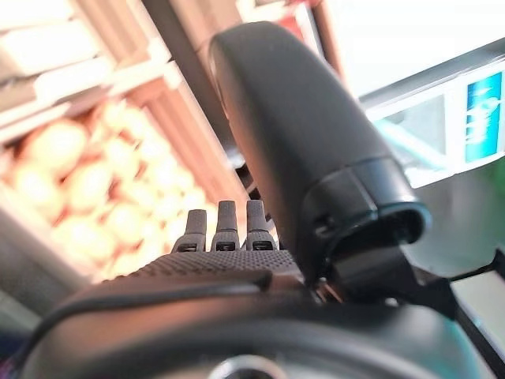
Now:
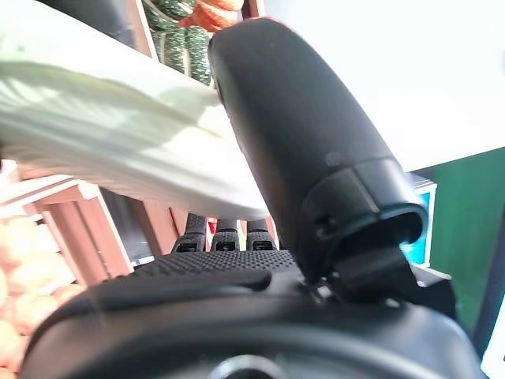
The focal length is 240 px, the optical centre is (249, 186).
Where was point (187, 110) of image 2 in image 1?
out of view
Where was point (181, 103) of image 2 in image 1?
out of view
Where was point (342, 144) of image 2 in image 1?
moved
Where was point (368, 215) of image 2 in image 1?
on the gripper
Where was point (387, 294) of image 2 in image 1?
on the gripper
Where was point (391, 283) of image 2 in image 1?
on the gripper
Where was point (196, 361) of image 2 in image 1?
on the gripper
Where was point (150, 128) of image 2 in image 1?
out of view
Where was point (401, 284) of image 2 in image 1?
on the gripper
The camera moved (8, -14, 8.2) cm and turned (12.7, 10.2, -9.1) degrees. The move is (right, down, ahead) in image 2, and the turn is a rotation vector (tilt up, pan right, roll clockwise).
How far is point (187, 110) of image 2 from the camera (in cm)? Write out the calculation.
Same point in image 1: out of view, so can't triangulate
Depth ≈ 10.2 cm
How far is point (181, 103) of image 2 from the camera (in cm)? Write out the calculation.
Same point in image 1: out of view, so can't triangulate
Depth ≈ 10.1 cm
